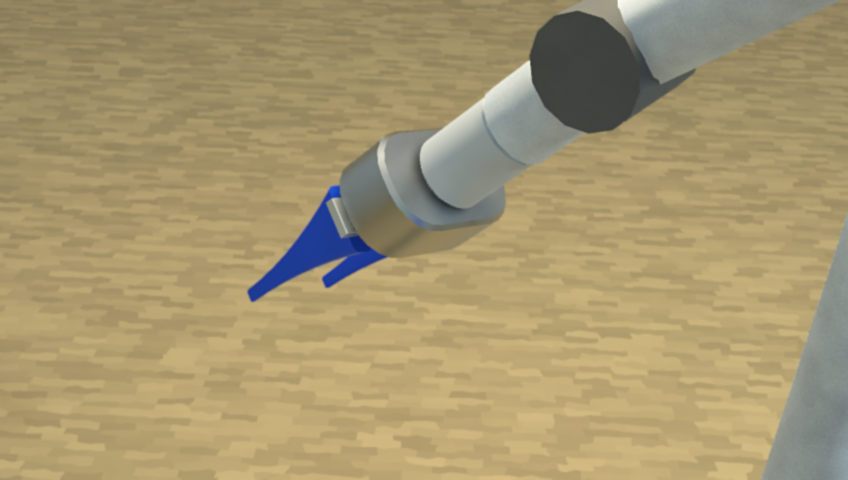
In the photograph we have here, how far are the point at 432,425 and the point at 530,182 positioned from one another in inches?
15.98

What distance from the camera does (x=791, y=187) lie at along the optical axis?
1.403m

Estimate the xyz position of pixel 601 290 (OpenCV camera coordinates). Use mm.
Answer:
(155, 44, 1221)

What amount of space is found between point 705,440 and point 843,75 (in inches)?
29.77

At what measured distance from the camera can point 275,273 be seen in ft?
2.577

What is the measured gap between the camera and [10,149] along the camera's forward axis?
1402mm

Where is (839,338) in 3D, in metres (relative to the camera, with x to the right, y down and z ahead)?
(0.176, 0.042, 0.590)

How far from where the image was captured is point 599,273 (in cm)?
124.6

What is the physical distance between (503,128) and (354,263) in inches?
7.21

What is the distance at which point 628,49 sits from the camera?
61.7 centimetres

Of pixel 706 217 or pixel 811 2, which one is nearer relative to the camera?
pixel 811 2

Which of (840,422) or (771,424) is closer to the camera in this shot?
(840,422)

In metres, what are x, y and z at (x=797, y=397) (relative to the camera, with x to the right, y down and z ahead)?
(0.166, 0.070, 0.621)

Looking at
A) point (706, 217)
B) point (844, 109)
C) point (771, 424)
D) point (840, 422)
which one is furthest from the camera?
point (844, 109)

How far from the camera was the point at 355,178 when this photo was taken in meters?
0.721

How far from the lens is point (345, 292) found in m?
1.201

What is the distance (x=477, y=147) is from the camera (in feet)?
2.278

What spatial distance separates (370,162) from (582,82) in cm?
13.0

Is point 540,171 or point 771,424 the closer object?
point 771,424

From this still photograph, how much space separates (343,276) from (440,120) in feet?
2.244

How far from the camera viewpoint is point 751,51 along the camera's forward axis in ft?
5.601

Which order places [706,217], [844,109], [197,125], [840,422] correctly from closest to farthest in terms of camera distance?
[840,422] < [706,217] < [197,125] < [844,109]

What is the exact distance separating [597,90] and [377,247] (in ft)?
0.506
